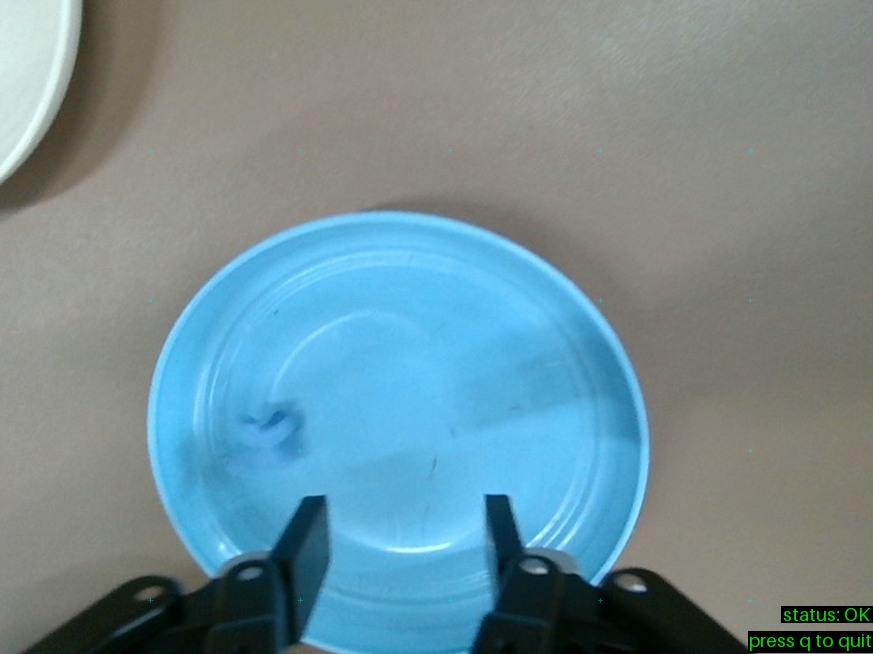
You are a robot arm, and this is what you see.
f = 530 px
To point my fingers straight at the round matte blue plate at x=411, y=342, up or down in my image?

up

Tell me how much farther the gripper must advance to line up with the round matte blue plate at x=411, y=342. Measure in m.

0.06

